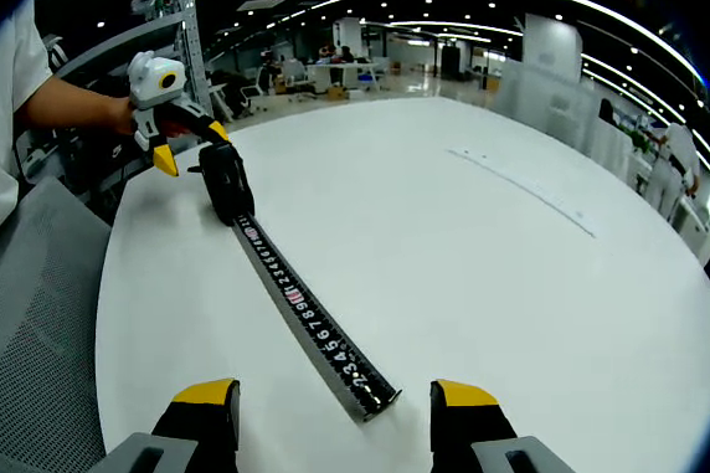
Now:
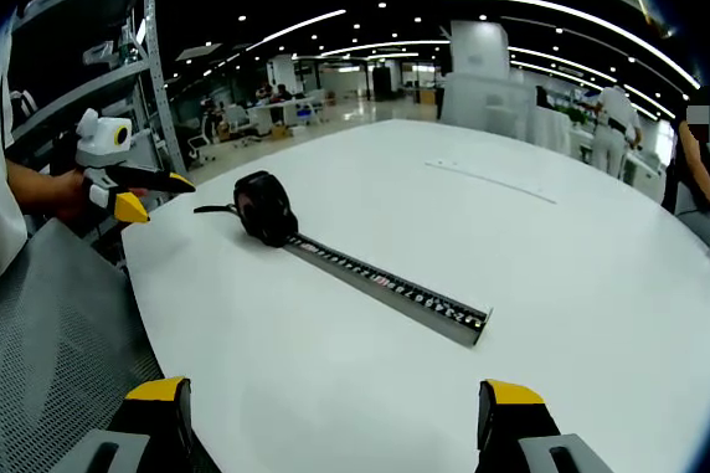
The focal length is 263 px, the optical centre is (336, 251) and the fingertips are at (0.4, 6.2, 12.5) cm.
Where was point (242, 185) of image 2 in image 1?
[204, 154]
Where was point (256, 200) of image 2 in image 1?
[208, 172]
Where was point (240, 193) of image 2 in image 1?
[202, 161]
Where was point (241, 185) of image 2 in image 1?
[204, 153]
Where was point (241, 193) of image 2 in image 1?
[203, 161]
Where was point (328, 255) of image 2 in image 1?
[263, 247]
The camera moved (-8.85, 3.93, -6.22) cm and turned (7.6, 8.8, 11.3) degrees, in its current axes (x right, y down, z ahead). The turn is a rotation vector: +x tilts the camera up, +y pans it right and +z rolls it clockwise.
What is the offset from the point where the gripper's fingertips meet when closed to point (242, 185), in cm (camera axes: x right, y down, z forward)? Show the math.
Match in image 1: (204, 154)
Lens distortion: too large to triangulate
Depth by eye ≈ 30.8 cm
Right of the camera ≈ -11.7 cm
Down from the camera ≈ -8.2 cm
From the fingertips = (right, down, depth) − fingertips = (-11.7, -8.2, 30.8) − (0.4, 6.2, 12.5) = (-12.1, -14.4, 18.3) cm
Between the fingers? no
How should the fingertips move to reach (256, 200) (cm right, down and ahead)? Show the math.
Match in image 1: (208, 172)
Lens distortion: too large to triangulate
Depth by eye ≈ 30.2 cm
Right of the camera ≈ -9.6 cm
Down from the camera ≈ -6.1 cm
From the fingertips = (right, down, depth) − fingertips = (-9.6, -6.1, 30.2) − (0.4, 6.2, 12.5) = (-10.0, -12.3, 17.7) cm
Between the fingers? no
